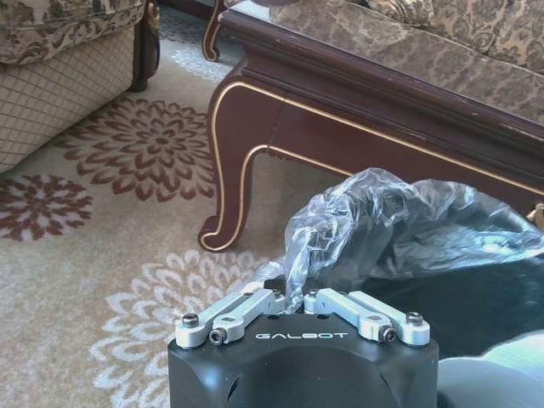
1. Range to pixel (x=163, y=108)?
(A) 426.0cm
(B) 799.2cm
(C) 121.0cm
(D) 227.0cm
C
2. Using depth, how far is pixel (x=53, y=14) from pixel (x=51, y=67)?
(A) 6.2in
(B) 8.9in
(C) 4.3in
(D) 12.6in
A
